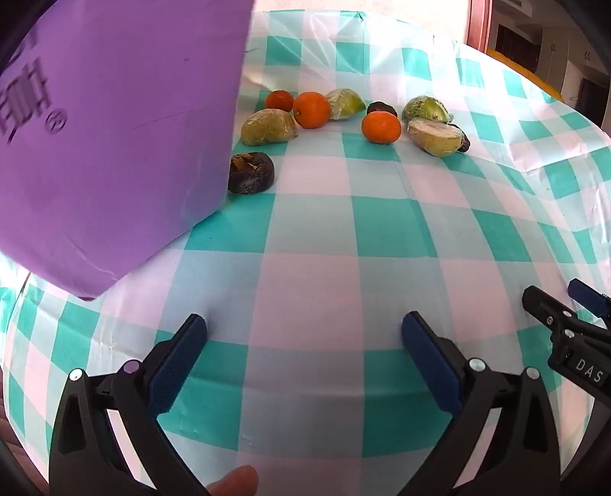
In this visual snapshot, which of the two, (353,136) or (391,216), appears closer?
(391,216)

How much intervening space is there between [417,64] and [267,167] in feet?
1.113

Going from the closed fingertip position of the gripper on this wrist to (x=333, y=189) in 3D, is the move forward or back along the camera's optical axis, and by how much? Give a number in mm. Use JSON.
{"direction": "forward", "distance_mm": 49}

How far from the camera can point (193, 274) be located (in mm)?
134

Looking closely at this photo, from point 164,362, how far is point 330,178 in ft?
0.567

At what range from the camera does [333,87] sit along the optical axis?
0.298 m

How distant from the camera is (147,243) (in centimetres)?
12.5

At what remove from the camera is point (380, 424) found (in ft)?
0.275

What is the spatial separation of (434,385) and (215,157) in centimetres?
16.2

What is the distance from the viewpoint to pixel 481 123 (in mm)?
260

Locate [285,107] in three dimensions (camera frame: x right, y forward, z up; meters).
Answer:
(-0.025, 0.256, 0.181)

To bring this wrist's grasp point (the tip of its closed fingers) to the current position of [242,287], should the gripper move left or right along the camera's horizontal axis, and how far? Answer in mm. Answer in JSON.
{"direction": "left", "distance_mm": 35}

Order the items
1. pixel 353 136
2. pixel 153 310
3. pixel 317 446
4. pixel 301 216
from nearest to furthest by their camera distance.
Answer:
pixel 317 446
pixel 153 310
pixel 301 216
pixel 353 136

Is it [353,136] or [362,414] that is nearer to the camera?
[362,414]

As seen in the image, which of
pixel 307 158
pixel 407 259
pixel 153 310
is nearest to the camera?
pixel 153 310

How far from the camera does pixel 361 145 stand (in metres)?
0.225

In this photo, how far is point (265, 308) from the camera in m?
0.122

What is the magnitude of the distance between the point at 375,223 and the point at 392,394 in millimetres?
110

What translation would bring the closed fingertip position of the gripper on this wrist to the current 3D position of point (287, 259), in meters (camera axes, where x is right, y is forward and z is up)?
(-0.010, 0.010, 0.030)

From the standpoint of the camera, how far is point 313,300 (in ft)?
0.410

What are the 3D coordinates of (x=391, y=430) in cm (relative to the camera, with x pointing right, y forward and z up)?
(4.1, 8.1, -8.5)

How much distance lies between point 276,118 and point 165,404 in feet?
0.816

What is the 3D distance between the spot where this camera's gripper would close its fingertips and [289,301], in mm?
13

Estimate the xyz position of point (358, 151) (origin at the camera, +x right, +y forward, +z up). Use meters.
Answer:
(0.054, 0.217, 0.099)

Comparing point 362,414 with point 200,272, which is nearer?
point 362,414

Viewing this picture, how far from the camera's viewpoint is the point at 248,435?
0.082 metres

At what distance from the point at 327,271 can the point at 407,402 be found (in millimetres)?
86
